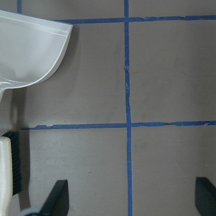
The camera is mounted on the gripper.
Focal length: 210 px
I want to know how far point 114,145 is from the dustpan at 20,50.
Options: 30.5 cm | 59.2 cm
30.5 cm
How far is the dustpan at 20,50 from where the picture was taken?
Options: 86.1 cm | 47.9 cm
47.9 cm
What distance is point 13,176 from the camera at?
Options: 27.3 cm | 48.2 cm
48.2 cm
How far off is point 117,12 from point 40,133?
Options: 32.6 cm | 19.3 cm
32.6 cm
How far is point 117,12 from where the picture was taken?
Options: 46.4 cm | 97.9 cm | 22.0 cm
46.4 cm
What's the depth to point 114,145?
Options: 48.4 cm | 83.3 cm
48.4 cm
